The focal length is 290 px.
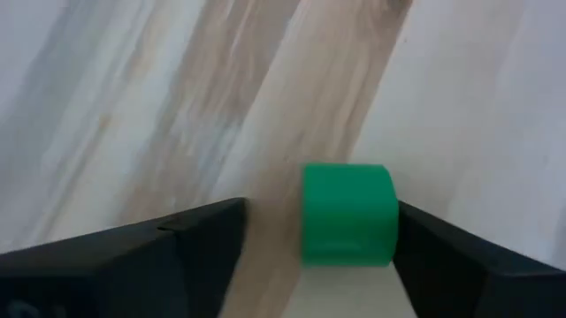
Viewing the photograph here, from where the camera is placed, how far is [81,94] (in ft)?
0.366

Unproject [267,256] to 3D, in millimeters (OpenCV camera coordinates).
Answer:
(-7, 36, 110)

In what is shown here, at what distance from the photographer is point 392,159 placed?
116 mm

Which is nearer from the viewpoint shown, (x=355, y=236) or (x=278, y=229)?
(x=355, y=236)

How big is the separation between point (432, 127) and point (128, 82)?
0.124 meters

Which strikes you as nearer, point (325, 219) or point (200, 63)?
point (325, 219)

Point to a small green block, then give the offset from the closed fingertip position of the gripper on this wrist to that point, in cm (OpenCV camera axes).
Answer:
(348, 213), offset (0.9, -0.3, -2.0)

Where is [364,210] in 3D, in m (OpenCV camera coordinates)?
(0.025, 0.015, 0.090)

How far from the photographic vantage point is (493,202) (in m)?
0.116

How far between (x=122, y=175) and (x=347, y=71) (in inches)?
3.86

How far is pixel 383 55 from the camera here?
0.119 meters

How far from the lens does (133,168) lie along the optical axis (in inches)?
4.33

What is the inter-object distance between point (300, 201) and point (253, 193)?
0.019 meters

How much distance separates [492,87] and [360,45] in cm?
5.9

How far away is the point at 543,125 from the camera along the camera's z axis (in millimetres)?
120

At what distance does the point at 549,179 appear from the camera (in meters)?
0.118

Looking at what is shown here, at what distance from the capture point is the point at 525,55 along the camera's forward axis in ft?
0.402
